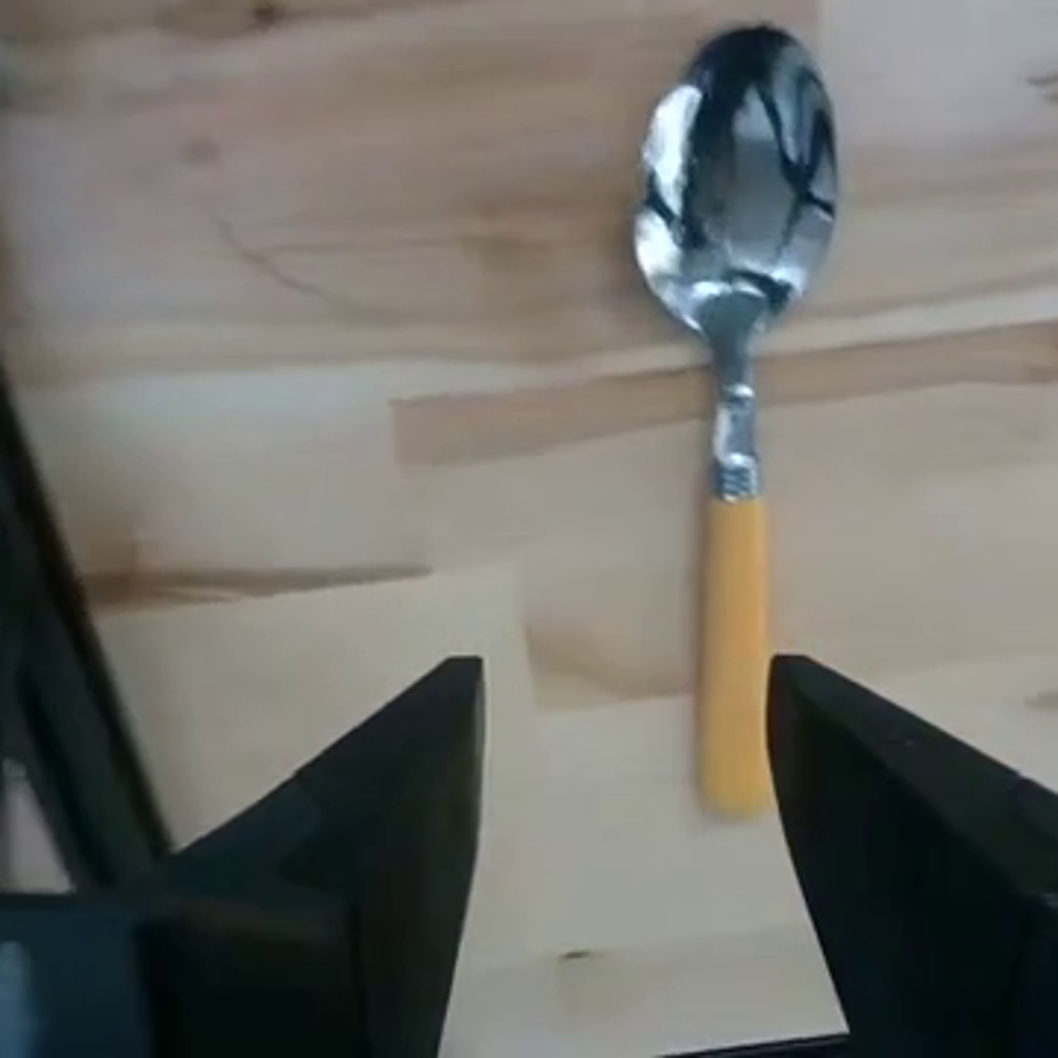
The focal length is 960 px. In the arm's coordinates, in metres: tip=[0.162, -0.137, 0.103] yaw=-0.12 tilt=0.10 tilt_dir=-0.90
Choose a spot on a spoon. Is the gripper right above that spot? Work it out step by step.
Spoon: pixel (736, 216)
Where the gripper would land: (559, 414)
Error right in the picture: about 0.035 m
Error up in the picture: about 0.043 m
Picture right, in the arm's axes = (cos(yaw), sin(yaw)) = (cos(-0.12), sin(-0.12)) = (0.993, -0.120)
Picture up, in the arm's axes = (-sin(yaw), cos(yaw)) = (0.120, 0.993)
Move = error right * picture right + error up * picture up = 0.035 * (0.993, -0.120) + 0.043 * (0.120, 0.993) = (0.040, 0.038) m
Goal = tip + move = (0.162, -0.137) + (0.040, 0.038) = (0.202, -0.099) m
Length of the move = sqrt(0.040^2 + 0.038^2) = 0.055 m
Lined up (within 0.02 m)? 0.055 >= 0.02, so no
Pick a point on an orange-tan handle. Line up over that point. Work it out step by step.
Orange-tan handle: pixel (736, 636)
Where the gripper would land: (559, 414)
Error right in the picture: about 0.045 m
Error up in the picture: about -0.060 m
Picture right, in the arm's axes = (cos(yaw), sin(yaw)) = (cos(-0.12), sin(-0.12)) = (0.993, -0.120)
Picture up, in the arm's axes = (-sin(yaw), cos(yaw)) = (0.120, 0.993)
Move = error right * picture right + error up * picture up = 0.045 * (0.993, -0.120) + (-0.060) * (0.120, 0.993) = (0.037, -0.065) m
Goal = tip + move = (0.162, -0.137) + (0.037, -0.065) = (0.199, -0.202) m
Length of the move = sqrt(0.037^2 + (-0.065)^2) = 0.075 m
Lined up before the move (within 0.02 m)? 0.075 >= 0.02, so no
